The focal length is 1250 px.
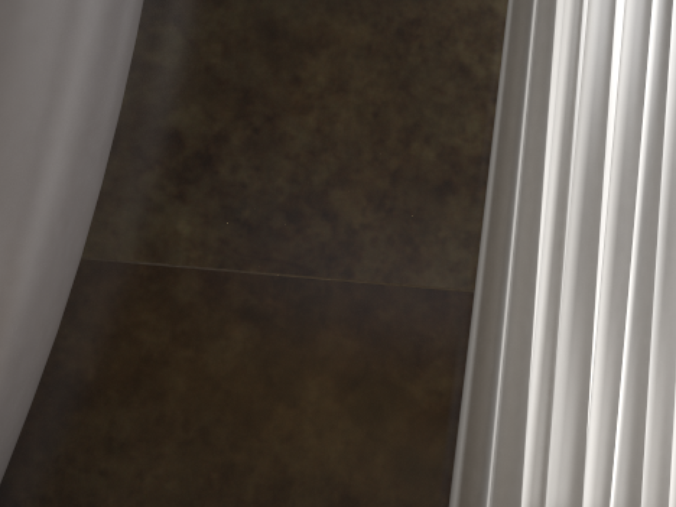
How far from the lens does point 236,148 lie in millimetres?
1476

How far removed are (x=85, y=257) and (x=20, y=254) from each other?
1.09ft

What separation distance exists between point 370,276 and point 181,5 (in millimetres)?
385

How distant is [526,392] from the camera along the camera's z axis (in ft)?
4.77

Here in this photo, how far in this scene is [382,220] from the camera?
1.49 metres

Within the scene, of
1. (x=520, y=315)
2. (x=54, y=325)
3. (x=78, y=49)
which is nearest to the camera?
(x=78, y=49)

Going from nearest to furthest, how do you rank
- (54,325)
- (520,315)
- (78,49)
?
(78,49)
(54,325)
(520,315)

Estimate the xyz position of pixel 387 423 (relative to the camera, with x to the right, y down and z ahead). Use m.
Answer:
(0.06, 0.19, 1.51)

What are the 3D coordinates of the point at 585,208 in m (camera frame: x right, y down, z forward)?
(0.28, -0.05, 1.44)

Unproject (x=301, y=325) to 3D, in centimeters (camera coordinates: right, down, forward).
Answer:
(-4, 8, 150)

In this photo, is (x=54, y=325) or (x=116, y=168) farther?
(x=116, y=168)

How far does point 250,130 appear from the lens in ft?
4.84

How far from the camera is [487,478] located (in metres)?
1.47

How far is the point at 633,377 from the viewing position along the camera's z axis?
4.79 ft

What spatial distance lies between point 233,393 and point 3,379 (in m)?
0.36

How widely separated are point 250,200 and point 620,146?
0.43 m

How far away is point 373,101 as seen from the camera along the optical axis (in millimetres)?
1475

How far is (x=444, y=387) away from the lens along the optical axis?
151cm

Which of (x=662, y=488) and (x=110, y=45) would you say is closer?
(x=110, y=45)

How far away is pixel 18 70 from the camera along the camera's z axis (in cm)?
109

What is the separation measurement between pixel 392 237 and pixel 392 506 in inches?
11.8

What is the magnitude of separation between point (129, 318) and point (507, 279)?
429mm
